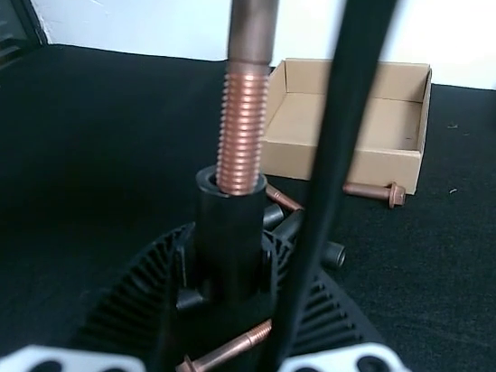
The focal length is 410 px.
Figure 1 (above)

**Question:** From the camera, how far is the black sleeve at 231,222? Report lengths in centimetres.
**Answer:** 10.5 cm

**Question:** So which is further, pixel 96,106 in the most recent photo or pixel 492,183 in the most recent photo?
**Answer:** Pixel 96,106 in the most recent photo

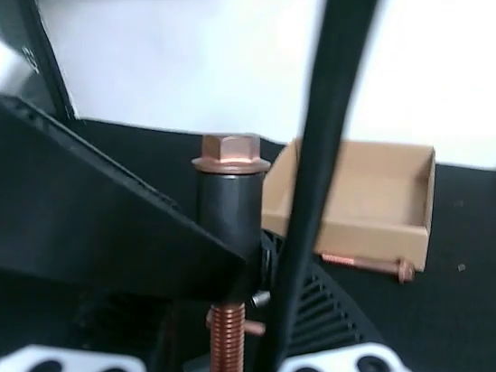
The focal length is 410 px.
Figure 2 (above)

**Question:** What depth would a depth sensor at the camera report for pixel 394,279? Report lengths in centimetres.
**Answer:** 32.8 cm

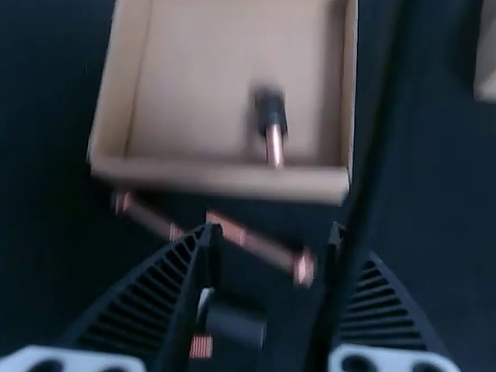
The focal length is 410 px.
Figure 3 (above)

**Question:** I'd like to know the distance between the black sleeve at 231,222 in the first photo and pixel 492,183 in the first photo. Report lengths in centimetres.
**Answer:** 29.0 cm

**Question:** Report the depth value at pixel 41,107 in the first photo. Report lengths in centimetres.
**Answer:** 50.9 cm

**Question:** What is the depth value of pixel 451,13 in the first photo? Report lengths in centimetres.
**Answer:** 39.9 cm

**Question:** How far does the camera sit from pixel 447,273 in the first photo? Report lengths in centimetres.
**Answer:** 26.6 cm

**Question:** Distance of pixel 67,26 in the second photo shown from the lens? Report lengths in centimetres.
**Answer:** 61.9 cm

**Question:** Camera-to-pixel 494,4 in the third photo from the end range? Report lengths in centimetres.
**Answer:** 37.9 cm

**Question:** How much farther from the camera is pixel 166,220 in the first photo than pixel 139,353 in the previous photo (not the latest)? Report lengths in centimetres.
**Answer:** 23.7 cm

